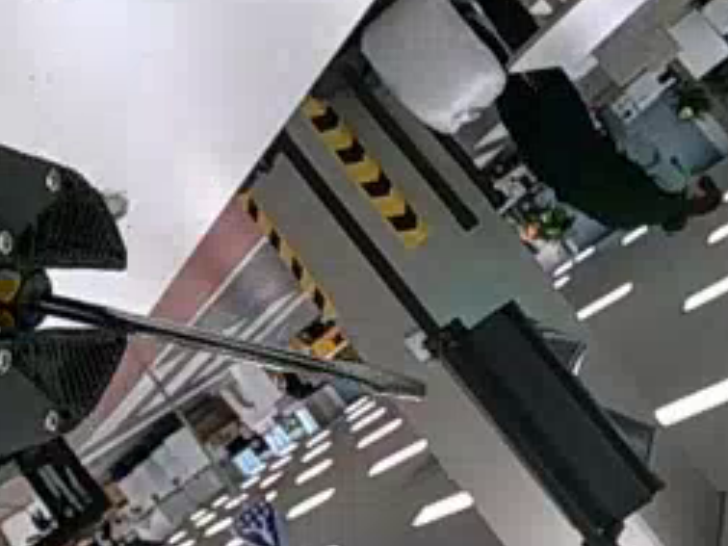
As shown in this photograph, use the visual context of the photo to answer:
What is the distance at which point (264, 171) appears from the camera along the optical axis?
2.949 metres

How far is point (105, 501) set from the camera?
1658 millimetres

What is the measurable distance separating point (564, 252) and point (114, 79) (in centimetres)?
1227.0

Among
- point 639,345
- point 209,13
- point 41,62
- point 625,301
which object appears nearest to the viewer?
point 41,62

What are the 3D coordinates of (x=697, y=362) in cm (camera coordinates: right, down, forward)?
(252.7, 68.8, 488.5)

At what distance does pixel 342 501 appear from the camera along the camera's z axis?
25.501 feet

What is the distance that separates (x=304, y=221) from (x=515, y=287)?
1.038 meters

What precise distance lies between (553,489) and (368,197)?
1.476 metres

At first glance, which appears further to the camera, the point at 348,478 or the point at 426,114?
the point at 348,478

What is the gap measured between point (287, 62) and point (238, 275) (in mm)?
4604

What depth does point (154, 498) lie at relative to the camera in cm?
942.2

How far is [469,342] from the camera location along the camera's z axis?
1.942 meters

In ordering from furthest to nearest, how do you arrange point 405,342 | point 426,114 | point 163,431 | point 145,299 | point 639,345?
1. point 163,431
2. point 639,345
3. point 405,342
4. point 426,114
5. point 145,299

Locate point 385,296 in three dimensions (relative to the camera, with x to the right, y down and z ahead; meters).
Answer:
(0.094, 0.109, 2.904)

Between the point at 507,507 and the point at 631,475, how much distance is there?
1.130m

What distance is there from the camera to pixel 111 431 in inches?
279.45

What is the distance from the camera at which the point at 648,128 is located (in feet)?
39.557

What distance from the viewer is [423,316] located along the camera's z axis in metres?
1.928

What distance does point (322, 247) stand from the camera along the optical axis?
2.997 metres

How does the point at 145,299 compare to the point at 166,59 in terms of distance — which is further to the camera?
the point at 145,299

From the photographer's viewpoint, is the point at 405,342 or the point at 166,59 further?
the point at 405,342

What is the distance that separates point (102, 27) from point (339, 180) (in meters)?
2.489

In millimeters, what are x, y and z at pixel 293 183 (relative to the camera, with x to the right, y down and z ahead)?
(-339, -421, 2966)
